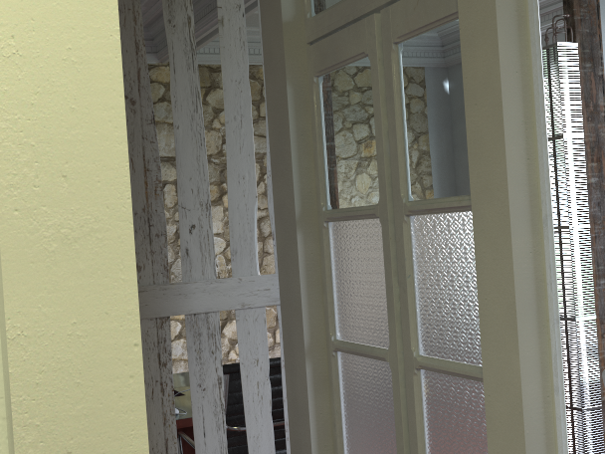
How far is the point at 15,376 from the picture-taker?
0.63 metres

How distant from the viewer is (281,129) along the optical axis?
3004 millimetres

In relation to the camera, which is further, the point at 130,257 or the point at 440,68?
the point at 440,68

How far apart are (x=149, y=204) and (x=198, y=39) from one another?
2566 mm

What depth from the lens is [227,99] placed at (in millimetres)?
3307

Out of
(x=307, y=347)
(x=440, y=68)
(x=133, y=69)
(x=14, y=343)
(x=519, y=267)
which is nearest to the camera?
(x=14, y=343)

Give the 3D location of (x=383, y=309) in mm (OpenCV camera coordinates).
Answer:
(242, 246, 2646)

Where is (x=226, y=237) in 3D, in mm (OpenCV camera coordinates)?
(-550, 75, 6339)

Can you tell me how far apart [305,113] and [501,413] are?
132 cm

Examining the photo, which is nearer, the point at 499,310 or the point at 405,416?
the point at 499,310

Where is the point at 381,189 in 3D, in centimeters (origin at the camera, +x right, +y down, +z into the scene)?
(23, -11, 259)

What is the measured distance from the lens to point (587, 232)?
3888 millimetres

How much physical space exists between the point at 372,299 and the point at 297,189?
19.0 inches

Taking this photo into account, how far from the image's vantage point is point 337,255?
289cm

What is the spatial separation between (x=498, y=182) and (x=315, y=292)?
1.11m

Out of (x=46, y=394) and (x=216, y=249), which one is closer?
(x=46, y=394)

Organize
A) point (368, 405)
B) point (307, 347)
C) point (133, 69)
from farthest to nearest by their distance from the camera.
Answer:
point (133, 69) > point (307, 347) > point (368, 405)

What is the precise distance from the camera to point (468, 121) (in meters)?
2.06

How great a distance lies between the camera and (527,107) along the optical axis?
1972 mm

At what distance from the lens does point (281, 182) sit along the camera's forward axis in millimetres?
3030

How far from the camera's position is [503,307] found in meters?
1.98

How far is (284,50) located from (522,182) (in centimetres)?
123

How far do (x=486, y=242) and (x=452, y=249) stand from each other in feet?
0.94
